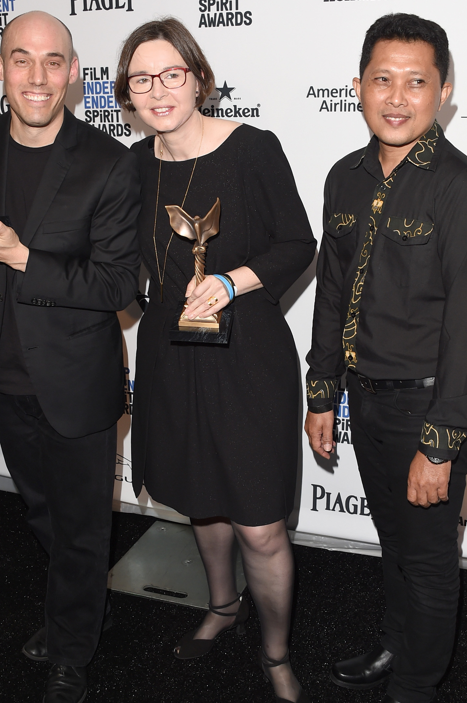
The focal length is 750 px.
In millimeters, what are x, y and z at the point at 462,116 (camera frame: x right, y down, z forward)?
(812, -832, 2684)

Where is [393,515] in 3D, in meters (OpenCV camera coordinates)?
(0.48, 0.49, 2.24)

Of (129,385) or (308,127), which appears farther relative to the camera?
(129,385)

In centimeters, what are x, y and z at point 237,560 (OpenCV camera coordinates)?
(2, 93, 331)

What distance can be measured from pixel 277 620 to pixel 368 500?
46cm

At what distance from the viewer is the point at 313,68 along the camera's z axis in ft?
9.23

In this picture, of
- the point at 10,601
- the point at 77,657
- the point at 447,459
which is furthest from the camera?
the point at 10,601

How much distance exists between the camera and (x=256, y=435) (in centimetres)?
215

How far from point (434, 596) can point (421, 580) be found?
54 millimetres

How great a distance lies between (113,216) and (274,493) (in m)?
0.91

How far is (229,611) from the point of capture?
2.65m

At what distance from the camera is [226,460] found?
216 centimetres

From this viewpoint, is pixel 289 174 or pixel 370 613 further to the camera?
pixel 370 613

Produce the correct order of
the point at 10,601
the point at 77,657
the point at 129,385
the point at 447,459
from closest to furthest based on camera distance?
the point at 447,459, the point at 77,657, the point at 10,601, the point at 129,385

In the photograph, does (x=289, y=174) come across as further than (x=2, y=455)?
No

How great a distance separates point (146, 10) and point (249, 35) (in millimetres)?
447

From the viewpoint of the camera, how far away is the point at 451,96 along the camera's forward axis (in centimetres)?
271

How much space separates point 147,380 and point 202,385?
19 cm

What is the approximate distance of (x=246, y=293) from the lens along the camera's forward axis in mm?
2109

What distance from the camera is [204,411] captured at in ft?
7.07

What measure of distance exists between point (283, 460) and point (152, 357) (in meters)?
0.49

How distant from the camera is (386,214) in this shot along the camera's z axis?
1.92 m

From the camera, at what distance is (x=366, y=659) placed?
2.54m
